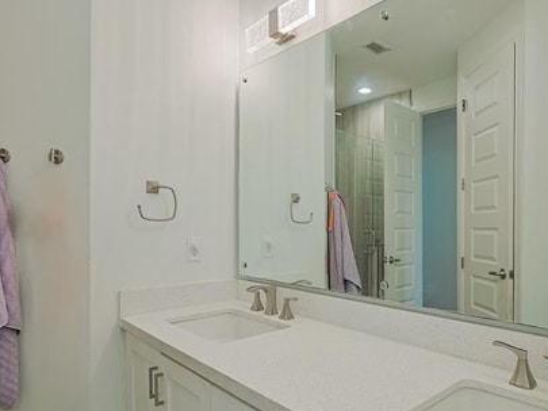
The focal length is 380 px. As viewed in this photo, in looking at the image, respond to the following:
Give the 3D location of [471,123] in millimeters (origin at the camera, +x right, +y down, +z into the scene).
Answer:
(601, -247, 1134)

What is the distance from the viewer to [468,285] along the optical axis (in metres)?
1.10

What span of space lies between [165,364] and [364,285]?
2.40 ft

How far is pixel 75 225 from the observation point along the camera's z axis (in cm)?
153

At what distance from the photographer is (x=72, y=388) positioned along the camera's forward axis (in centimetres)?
152

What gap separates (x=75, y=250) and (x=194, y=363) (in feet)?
2.44

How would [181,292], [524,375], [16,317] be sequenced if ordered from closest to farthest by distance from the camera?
1. [524,375]
2. [16,317]
3. [181,292]

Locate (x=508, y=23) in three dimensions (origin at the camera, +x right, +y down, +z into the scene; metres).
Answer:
(0.67, -0.52, 1.07)

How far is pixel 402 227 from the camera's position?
132 cm

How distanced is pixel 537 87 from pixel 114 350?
5.59 feet

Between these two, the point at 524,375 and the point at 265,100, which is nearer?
the point at 524,375

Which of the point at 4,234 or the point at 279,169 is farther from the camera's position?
the point at 279,169

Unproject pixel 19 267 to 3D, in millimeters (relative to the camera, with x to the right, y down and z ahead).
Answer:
(-979, 243, 1556)

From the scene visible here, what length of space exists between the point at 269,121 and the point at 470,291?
1176 mm

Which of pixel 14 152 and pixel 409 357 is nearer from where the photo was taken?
pixel 409 357

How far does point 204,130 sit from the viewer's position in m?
1.85

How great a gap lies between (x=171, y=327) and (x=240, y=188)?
77 cm

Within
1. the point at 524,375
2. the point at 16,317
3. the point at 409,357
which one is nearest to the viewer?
the point at 524,375

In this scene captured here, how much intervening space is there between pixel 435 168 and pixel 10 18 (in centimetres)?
170

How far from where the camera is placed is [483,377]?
0.88 metres

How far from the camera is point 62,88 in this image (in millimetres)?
1576

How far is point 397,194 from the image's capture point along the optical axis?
1.34 m

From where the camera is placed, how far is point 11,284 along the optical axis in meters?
1.46
